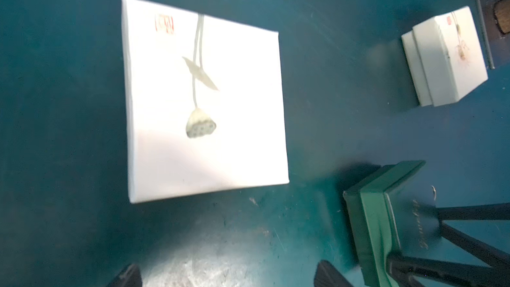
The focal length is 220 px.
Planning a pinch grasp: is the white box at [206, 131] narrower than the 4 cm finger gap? no
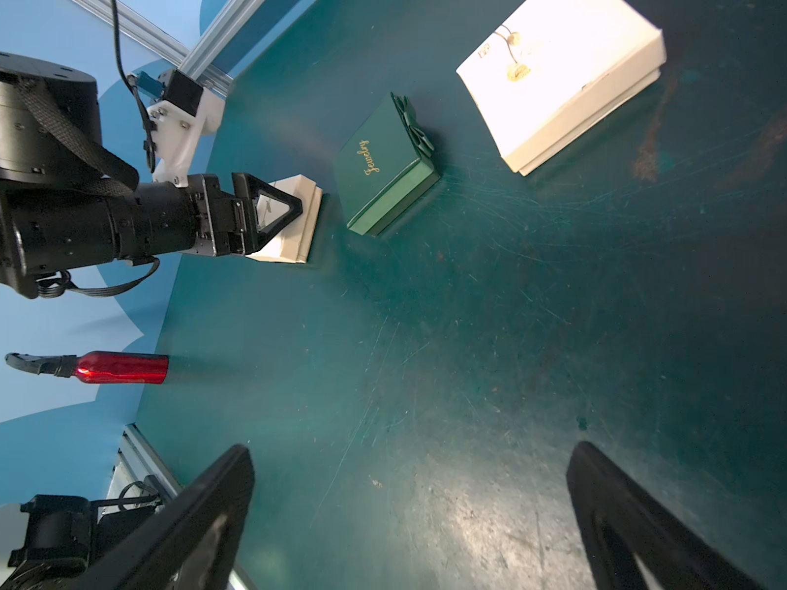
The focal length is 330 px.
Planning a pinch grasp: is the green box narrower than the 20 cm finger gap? yes
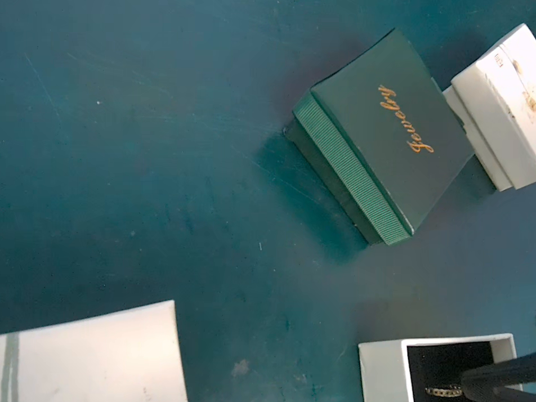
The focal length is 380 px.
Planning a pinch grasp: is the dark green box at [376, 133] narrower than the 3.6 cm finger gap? no
